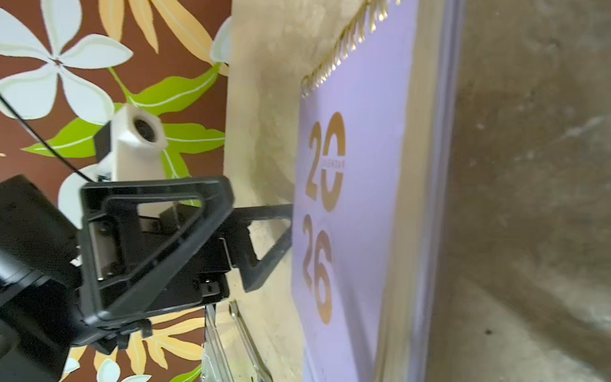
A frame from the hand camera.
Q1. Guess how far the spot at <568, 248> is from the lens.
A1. Looks like 0.095 metres.

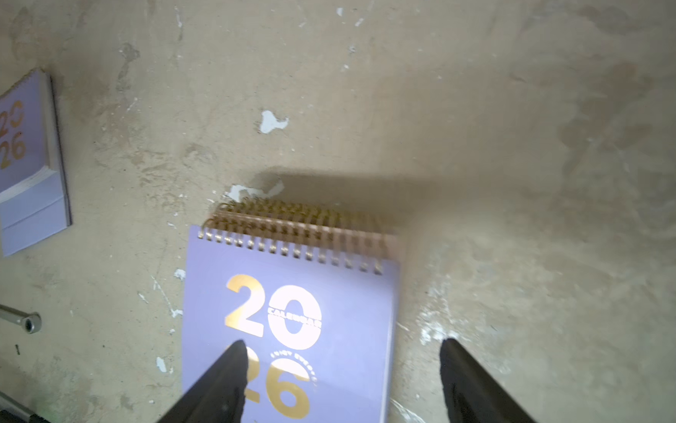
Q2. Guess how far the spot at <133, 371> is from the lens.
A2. Looks like 0.303 metres.

